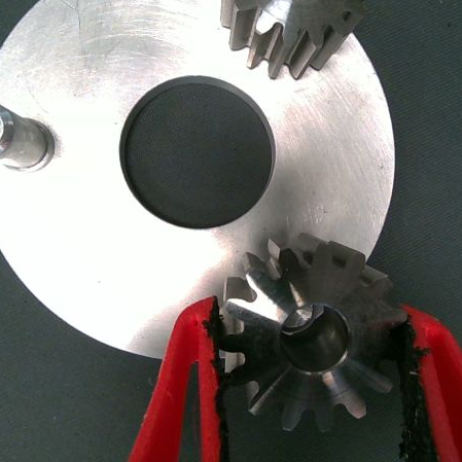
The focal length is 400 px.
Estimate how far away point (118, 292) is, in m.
0.126
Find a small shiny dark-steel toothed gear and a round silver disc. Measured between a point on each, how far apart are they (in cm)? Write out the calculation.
Small shiny dark-steel toothed gear: pixel (293, 14), depth ≈ 10.6 cm
Round silver disc: pixel (114, 34), depth ≈ 12.6 cm
Difference in the image plane ≈ 5.5 cm
Depth difference = 12.6 - 10.6 = 2.0 cm
Total distance = sqrt(difference in the image plane^2 + depth difference^2) = sqrt(5.5^2 + 2.0^2) = 5.9 cm
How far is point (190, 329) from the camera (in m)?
0.088
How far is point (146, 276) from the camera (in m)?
0.127
